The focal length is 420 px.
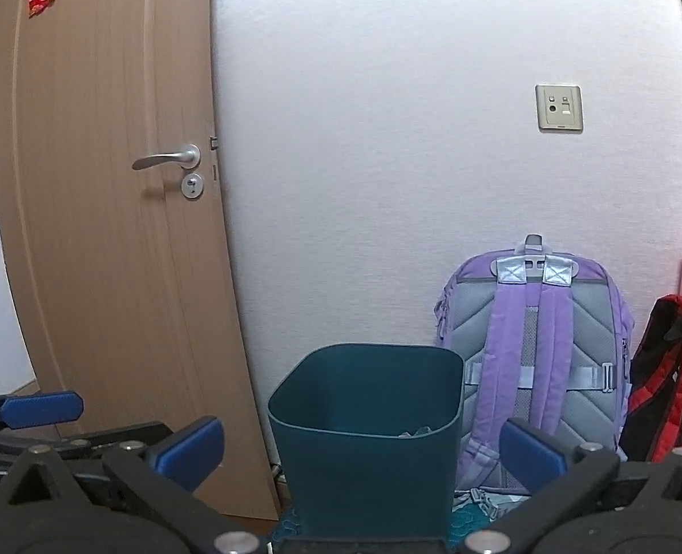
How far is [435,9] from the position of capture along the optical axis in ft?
2.226

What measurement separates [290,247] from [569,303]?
1.897 ft

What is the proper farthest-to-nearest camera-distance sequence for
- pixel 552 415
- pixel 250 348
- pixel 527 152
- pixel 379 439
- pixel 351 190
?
1. pixel 250 348
2. pixel 351 190
3. pixel 527 152
4. pixel 552 415
5. pixel 379 439

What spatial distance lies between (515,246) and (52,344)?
3.978ft

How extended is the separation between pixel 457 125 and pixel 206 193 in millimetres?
514

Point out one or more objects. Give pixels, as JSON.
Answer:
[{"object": "little trash", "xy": [419, 430]}]

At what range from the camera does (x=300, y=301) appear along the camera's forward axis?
3.119 ft

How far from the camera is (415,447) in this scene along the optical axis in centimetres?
37.9

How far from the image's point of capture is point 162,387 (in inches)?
39.02

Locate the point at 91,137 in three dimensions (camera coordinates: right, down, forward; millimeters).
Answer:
(-596, -345, 850)

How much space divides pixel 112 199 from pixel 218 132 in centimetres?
29.3

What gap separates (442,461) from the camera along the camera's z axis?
1.298ft

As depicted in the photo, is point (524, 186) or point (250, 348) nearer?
point (524, 186)

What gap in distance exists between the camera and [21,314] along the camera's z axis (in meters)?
1.004

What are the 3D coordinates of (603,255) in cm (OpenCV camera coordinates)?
(47.8, -5.0, 67.3)

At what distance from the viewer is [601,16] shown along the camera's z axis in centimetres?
55.8

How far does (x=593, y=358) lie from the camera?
22.68 inches
